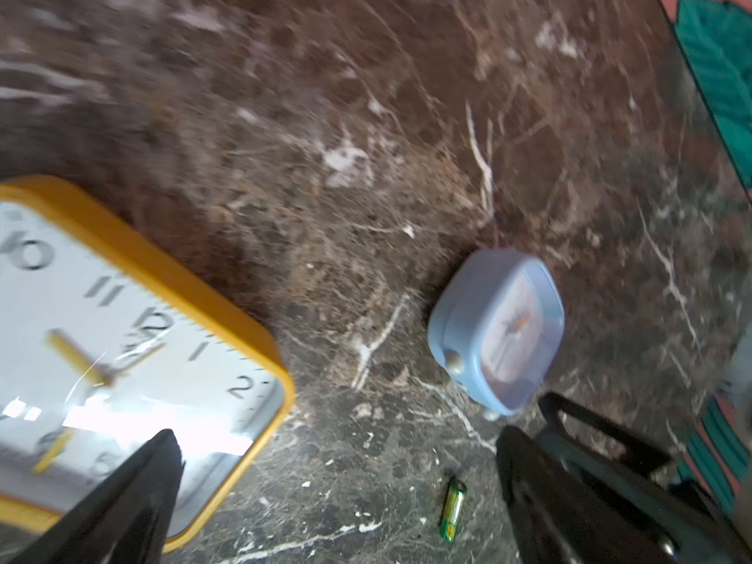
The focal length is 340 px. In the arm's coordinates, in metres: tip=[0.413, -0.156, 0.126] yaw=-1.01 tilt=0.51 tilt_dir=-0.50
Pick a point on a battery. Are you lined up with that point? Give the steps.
Battery: pixel (456, 487)
Where the gripper would land: (253, 311)
Gap right in the image ≈ 0.162 m
Gap up in the image ≈ -0.178 m
Image right, in the arm's axes = (cos(yaw), sin(yaw)) = (cos(-1.01), sin(-1.01)) = (0.532, -0.847)
Image up, in the arm's axes = (-sin(yaw), cos(yaw)) = (0.847, 0.532)
Move = gap right × image right + gap up × image up = 0.162 × (0.532, -0.847) + (-0.178) × (0.847, 0.532) = (-0.065, -0.232) m
Goal = tip + move = (0.413, -0.156) + (-0.065, -0.232) = (0.348, -0.388) m
Distance to move = √((-0.065)² + (-0.232)²) = 0.241 m
Lined up (within 0.02 m)? 0.241 ≥ 0.02, so no
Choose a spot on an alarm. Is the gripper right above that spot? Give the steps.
Alarm: pixel (486, 319)
Where the gripper would land: (253, 311)
Gap right in the image ≈ 0.130 m
Gap up in the image ≈ -0.012 m
Image right, in the arm's axes = (cos(yaw), sin(yaw)) = (cos(-1.01), sin(-1.01)) = (0.532, -0.847)
Image up, in the arm's axes = (-sin(yaw), cos(yaw)) = (0.847, 0.532)
Move = gap right × image right + gap up × image up = 0.130 × (0.532, -0.847) + (-0.012) × (0.847, 0.532) = (0.059, -0.116) m
Goal = tip + move = (0.413, -0.156) + (0.059, -0.116) = (0.472, -0.272) m
Distance to move = √(0.059² + (-0.116)²) = 0.130 m
Lined up (within 0.02 m)? 0.130 ≥ 0.02, so no
